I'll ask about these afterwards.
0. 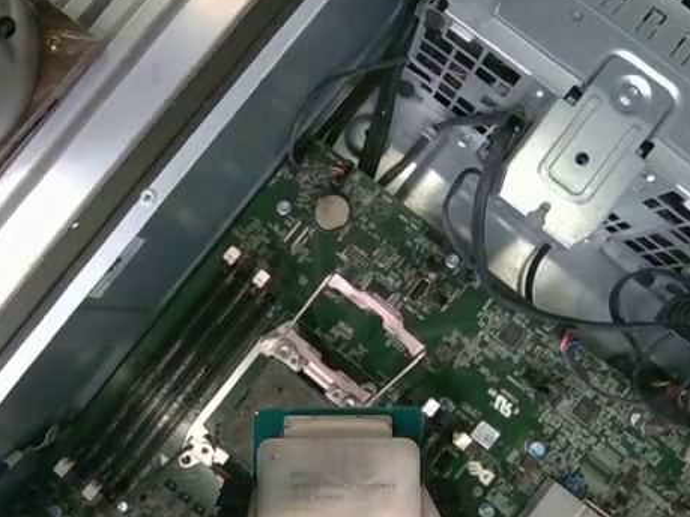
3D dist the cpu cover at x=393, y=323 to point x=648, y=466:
16.3 cm
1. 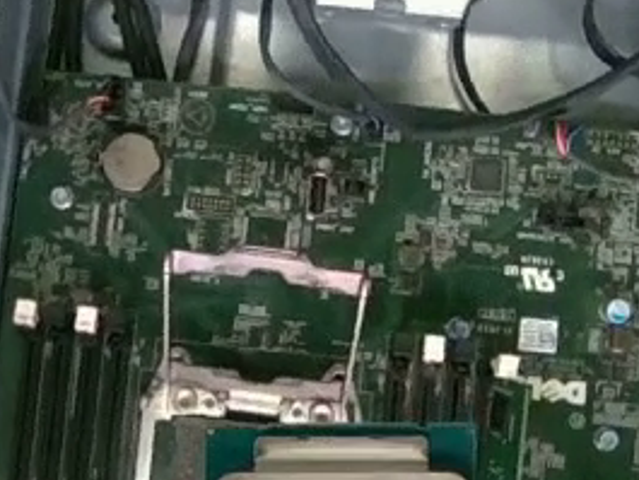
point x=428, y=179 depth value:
33.3 cm
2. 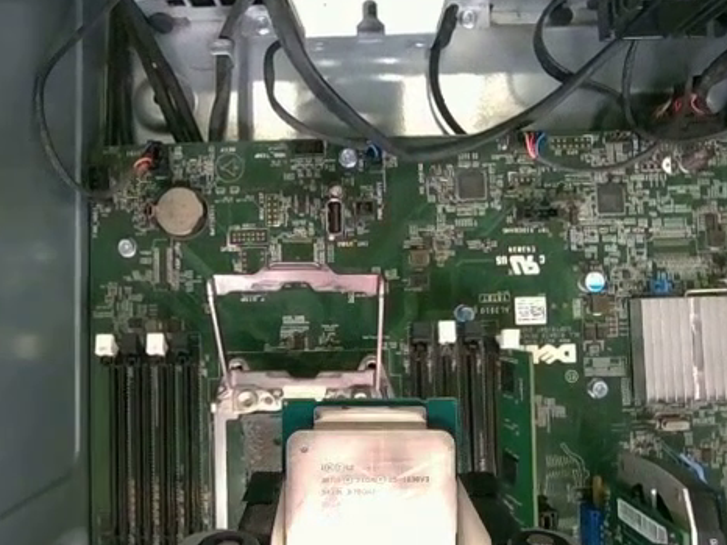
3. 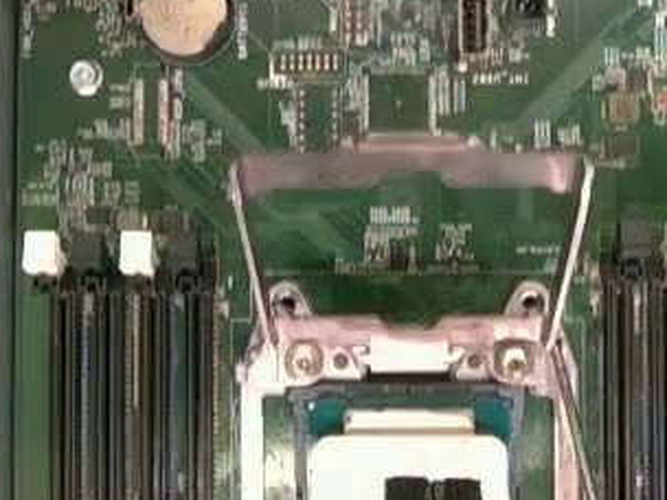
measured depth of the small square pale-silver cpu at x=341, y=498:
19.2 cm
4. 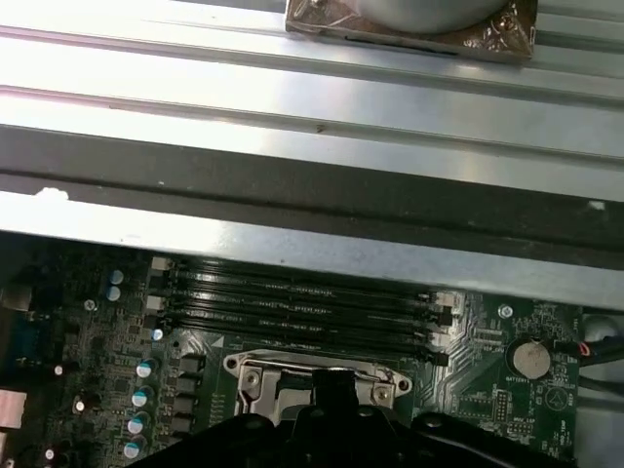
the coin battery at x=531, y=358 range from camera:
20.5 cm
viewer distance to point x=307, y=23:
24.3 cm
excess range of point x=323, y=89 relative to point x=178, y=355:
3.9 cm
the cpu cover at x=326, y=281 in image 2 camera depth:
25.4 cm
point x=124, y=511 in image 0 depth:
31.6 cm
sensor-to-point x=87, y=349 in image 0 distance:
27.3 cm
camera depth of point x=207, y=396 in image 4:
20.8 cm
